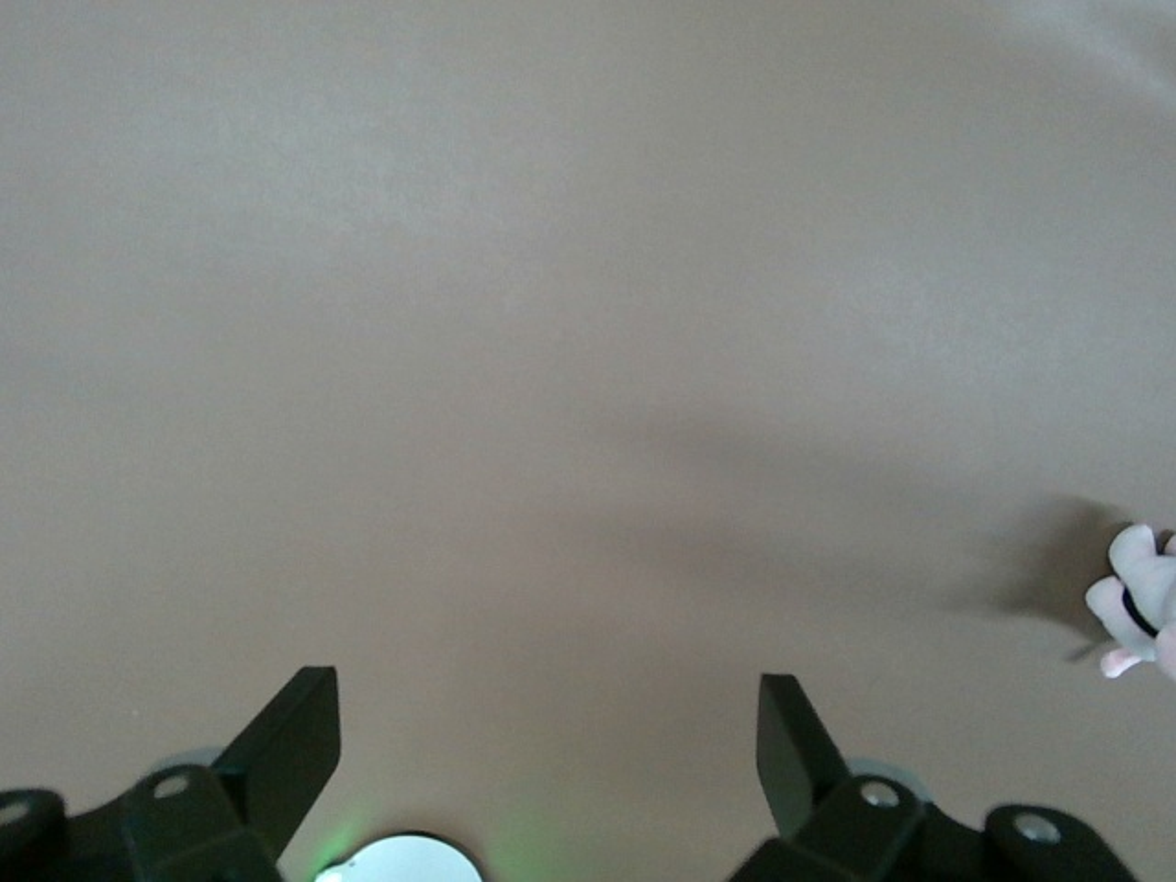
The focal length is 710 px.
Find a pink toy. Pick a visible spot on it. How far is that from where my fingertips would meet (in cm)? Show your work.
Where the fingertips would meet: pixel (548, 717), depth: about 16.4 cm
Pink toy: pixel (1132, 601), depth: about 59.5 cm
Ahead = object depth - fingertip depth = 59.5 - 16.4 = 43.1 cm
Right of the fingertips: about 46.6 cm
Down from the fingertips: about 6.7 cm
Distance = sqrt(ahead^2 + right^2 + down^2) = sqrt(43.1^2 + 46.6^2 + 6.7^2) = 63.8 cm
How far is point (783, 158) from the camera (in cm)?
55.8
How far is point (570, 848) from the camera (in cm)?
69.4
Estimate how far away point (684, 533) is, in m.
0.625
